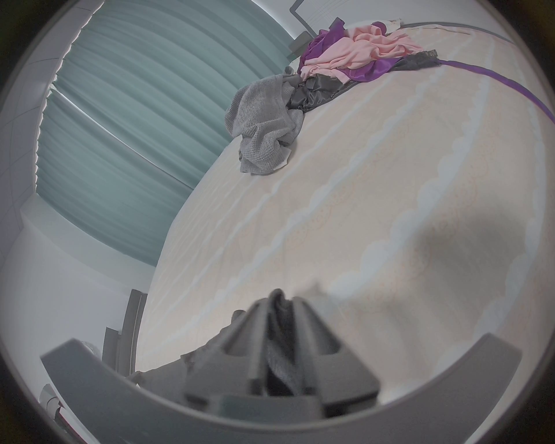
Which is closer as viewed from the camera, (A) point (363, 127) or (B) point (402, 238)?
(B) point (402, 238)

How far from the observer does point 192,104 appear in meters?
0.955

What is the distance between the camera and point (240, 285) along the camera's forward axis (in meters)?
0.156

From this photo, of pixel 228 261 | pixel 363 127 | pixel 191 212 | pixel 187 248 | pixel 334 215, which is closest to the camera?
pixel 334 215

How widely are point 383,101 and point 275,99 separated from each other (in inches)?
7.74

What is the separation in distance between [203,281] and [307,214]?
0.203 meters

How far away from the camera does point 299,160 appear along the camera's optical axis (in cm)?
20.0

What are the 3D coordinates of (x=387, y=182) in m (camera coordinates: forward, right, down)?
(0.098, 0.085, -0.030)

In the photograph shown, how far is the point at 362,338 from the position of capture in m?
0.065

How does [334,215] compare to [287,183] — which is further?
[287,183]

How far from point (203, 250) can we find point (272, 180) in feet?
0.655

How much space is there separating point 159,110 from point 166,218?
117.7 centimetres

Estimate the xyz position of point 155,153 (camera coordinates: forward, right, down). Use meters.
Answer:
(1.097, -1.149, -0.646)

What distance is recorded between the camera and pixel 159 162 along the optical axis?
1.158 meters

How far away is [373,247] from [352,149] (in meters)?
0.108

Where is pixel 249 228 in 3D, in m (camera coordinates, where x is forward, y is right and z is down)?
(0.201, -0.038, 0.008)

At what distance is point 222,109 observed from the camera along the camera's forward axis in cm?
106.0

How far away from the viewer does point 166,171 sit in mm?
1231

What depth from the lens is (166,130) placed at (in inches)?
39.81

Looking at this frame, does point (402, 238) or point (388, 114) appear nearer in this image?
point (402, 238)

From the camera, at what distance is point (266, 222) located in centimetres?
18.0

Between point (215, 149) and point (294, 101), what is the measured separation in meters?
1.242

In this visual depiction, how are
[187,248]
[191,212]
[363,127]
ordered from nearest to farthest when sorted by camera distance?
[363,127], [187,248], [191,212]
